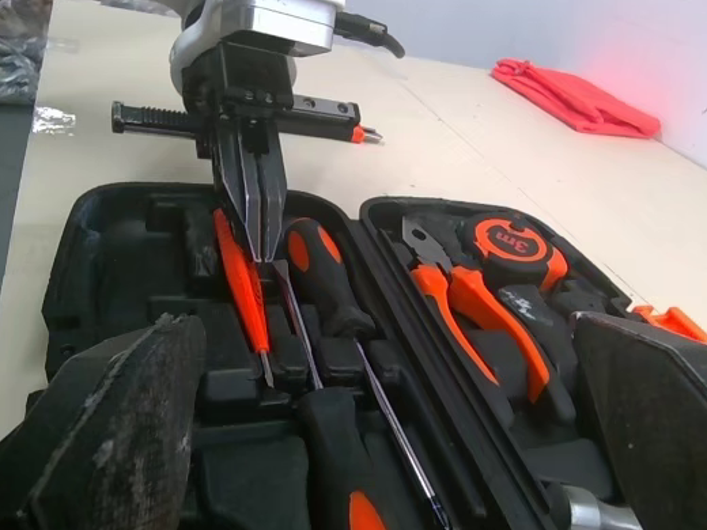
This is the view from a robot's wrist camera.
Q: What's the depth to the spot at pixel 234,121 in centimeters?
A: The distance between the lens and the spot at pixel 234,121 is 25.9cm.
Q: Tell me which of the spot at pixel 438,442 and the spot at pixel 170,189 sits nearer to the lens.
A: Between the spot at pixel 170,189 and the spot at pixel 438,442, the nearer to the camera turns out to be the spot at pixel 438,442.
Q: between the spot at pixel 291,321 and the spot at pixel 521,470 which is further from camera
A: Of the spot at pixel 291,321 and the spot at pixel 521,470, the one sitting further away is the spot at pixel 291,321.
Q: The spot at pixel 680,318 or the spot at pixel 215,257, which one's closer?
A: When the spot at pixel 215,257 and the spot at pixel 680,318 are compared by distance to the camera, the closer is the spot at pixel 215,257.
Q: In the actual world, the spot at pixel 680,318 is how far from the spot at pixel 521,470 in centimeters?
A: Measured in 3D, the distance from the spot at pixel 680,318 to the spot at pixel 521,470 is 17.8cm.
Q: Report the point-to-point distance between the spot at pixel 291,321 and the spot at pixel 234,121. Use centimeters.
A: The direct distance between the spot at pixel 291,321 and the spot at pixel 234,121 works out to 9.9cm.
